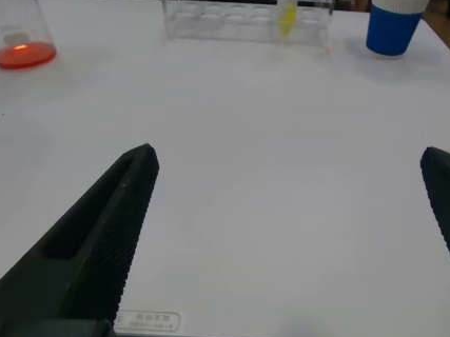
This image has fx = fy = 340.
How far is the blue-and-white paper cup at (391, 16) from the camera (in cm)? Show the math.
Actual size: about 6.3 cm
Edge pixels: (370, 14), (418, 20)
Size in pixels = sqrt((418 - 370)^2 + (20 - 14)^2) = 48 px
Distance from the camera = focal length * actual size / size in pixels = 340 * 6.3 / 48 = 44.6 cm
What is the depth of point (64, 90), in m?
0.393
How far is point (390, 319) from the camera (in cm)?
21.6
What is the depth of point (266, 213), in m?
0.274
